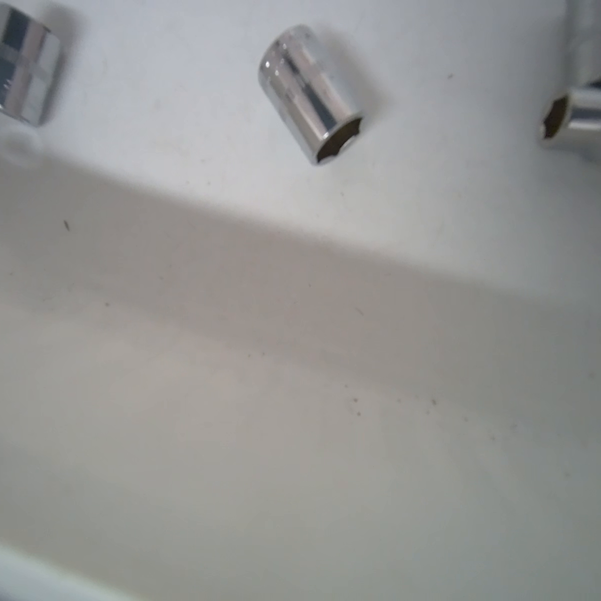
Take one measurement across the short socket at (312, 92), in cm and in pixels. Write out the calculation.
Actual size ≈ 1.8 cm
Edges: (279, 114), (340, 75)
Apparent size = √((340 − 279)² + (114 − 75)²) = 72 px
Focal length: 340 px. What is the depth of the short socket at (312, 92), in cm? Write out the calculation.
Distance = focal length × actual size / apparent size = 340 × 1.8 / 72 = 8.5 cm
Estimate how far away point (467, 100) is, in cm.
9.0
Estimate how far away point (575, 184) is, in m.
0.088
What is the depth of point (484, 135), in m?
0.090
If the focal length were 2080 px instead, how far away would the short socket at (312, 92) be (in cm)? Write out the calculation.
Distance = focal length × actual size / apparent size = 2080 × 1.8 / 72 = 52.0 cm
